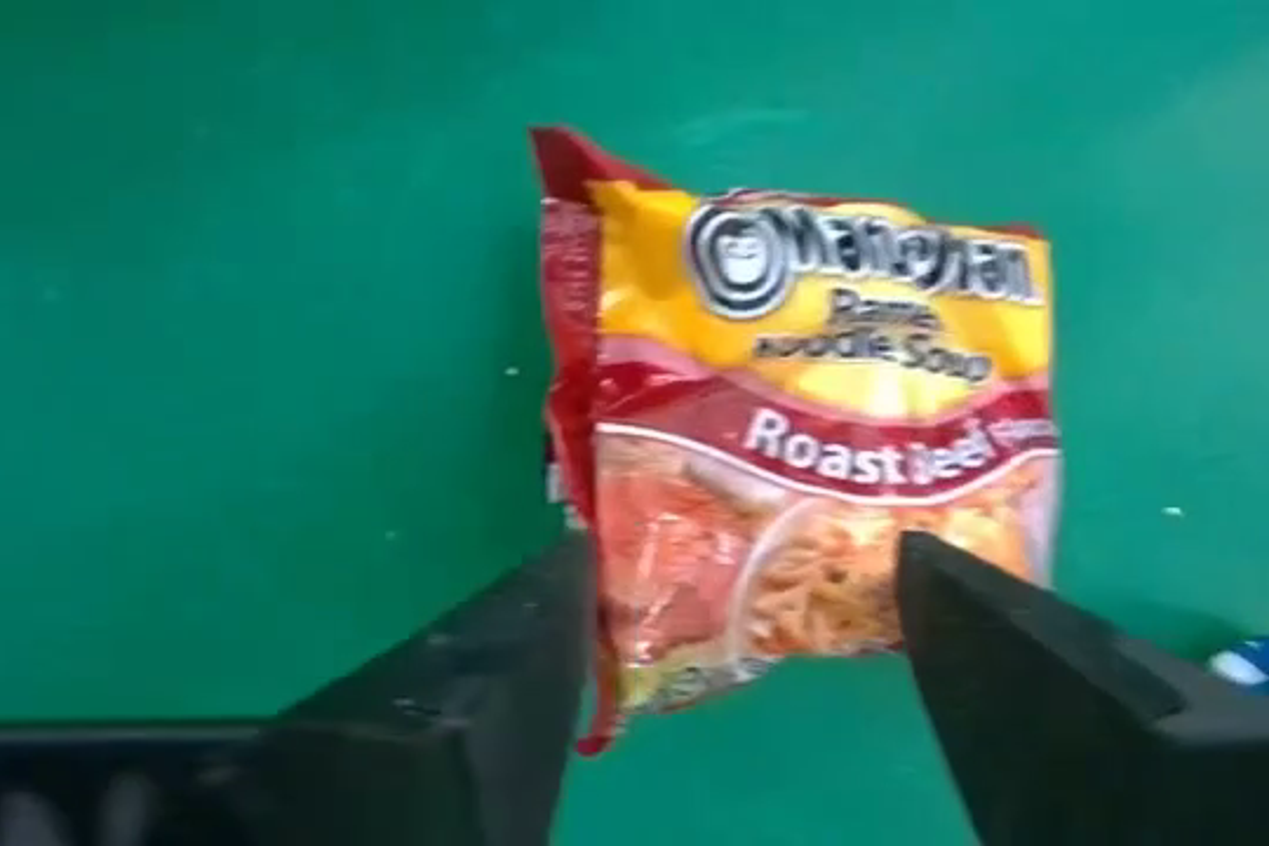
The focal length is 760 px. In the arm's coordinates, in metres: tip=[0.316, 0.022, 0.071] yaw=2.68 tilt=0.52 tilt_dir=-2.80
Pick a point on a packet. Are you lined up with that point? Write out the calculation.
Packet: at (802, 447)
Spot straight below the gripper: (680, 541)
Error right in the picture ≈ 0.024 m
Error up in the picture ≈ 0.016 m
Picture right, in the arm's axes = (cos(yaw), sin(yaw)) = (cos(2.68), sin(2.68)) = (-0.895, 0.445)
Picture up, in the arm's axes = (-sin(yaw), cos(yaw)) = (-0.445, -0.895)
Move = error right × picture right + error up × picture up = 0.024 × (-0.895, 0.445) + 0.016 × (-0.445, -0.895) = (-0.029, -0.004) m
Target = tip + move = (0.316, 0.022) + (-0.029, -0.004) = (0.287, 0.018) m
Distance to move = √((-0.029)² + (-0.004)²) = 0.029 m
Lined up (within 0.02 m)? 0.029 ≥ 0.02, so no
